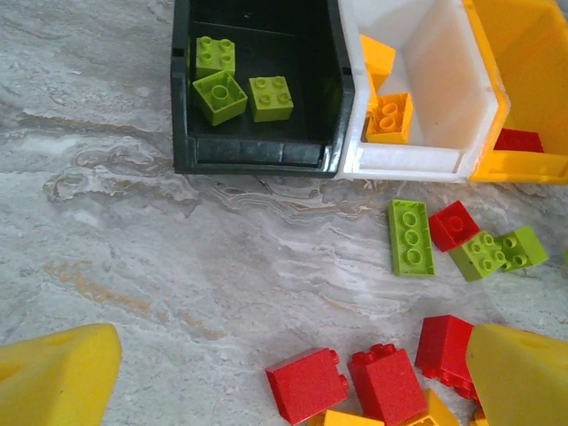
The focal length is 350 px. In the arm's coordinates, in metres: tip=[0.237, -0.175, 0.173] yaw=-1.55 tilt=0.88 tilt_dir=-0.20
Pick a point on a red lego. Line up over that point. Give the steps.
Red lego: at (387, 386)
Where the gripper would land: (231, 355)
Gap right in the image ≈ 0.097 m
Gap up in the image ≈ -0.018 m
Image right, in the arm's axes = (cos(yaw), sin(yaw)) = (cos(-1.55), sin(-1.55)) = (0.021, -1.000)
Image up, in the arm's axes = (-sin(yaw), cos(yaw)) = (1.000, 0.021)
Move = gap right × image right + gap up × image up = 0.097 × (0.021, -1.000) + (-0.018) × (1.000, 0.021) = (-0.016, -0.097) m
Target = tip + move = (0.237, -0.175) + (-0.016, -0.097) = (0.221, -0.272) m
Length of the move = √((-0.016)² + (-0.097)²) = 0.098 m
Lined up before moving (within 0.02 m)? 0.098 ≥ 0.02, so no
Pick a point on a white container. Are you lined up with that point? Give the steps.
White container: at (438, 62)
Where the gripper would land: (231, 355)
Gap right in the image ≈ 0.168 m
Gap up in the image ≈ 0.252 m
Image right, in the arm's axes = (cos(yaw), sin(yaw)) = (cos(-1.55), sin(-1.55)) = (0.021, -1.000)
Image up, in the arm's axes = (-sin(yaw), cos(yaw)) = (1.000, 0.021)
Move = gap right × image right + gap up × image up = 0.168 × (0.021, -1.000) + 0.252 × (1.000, 0.021) = (0.256, -0.163) m
Target = tip + move = (0.237, -0.175) + (0.256, -0.163) = (0.493, -0.338) m
Length of the move = √(0.256² + (-0.163)²) = 0.303 m
Lined up (within 0.02 m)? 0.303 ≥ 0.02, so no
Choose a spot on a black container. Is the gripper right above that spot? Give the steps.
Black container: at (290, 39)
Where the gripper would land: (231, 355)
Gap right in the image ≈ 0.037 m
Gap up in the image ≈ 0.289 m
Image right, in the arm's axes = (cos(yaw), sin(yaw)) = (cos(-1.55), sin(-1.55)) = (0.021, -1.000)
Image up, in the arm's axes = (-sin(yaw), cos(yaw)) = (1.000, 0.021)
Move = gap right × image right + gap up × image up = 0.037 × (0.021, -1.000) + 0.289 × (1.000, 0.021) = (0.290, -0.031) m
Target = tip + move = (0.237, -0.175) + (0.290, -0.031) = (0.527, -0.206) m
Length of the move = √(0.290² + (-0.031)²) = 0.292 m
Lined up (within 0.02 m)? 0.292 ≥ 0.02, so no
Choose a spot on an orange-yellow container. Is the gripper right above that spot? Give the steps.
Orange-yellow container: at (521, 35)
Where the gripper would land: (231, 355)
Gap right in the image ≈ 0.280 m
Gap up in the image ≈ 0.317 m
Image right, in the arm's axes = (cos(yaw), sin(yaw)) = (cos(-1.55), sin(-1.55)) = (0.021, -1.000)
Image up, in the arm's axes = (-sin(yaw), cos(yaw)) = (1.000, 0.021)
Move = gap right × image right + gap up × image up = 0.280 × (0.021, -1.000) + 0.317 × (1.000, 0.021) = (0.323, -0.273) m
Target = tip + move = (0.237, -0.175) + (0.323, -0.273) = (0.560, -0.448) m
Length of the move = √(0.323² + (-0.273)²) = 0.423 m
Lined up (within 0.02 m)? 0.423 ≥ 0.02, so no
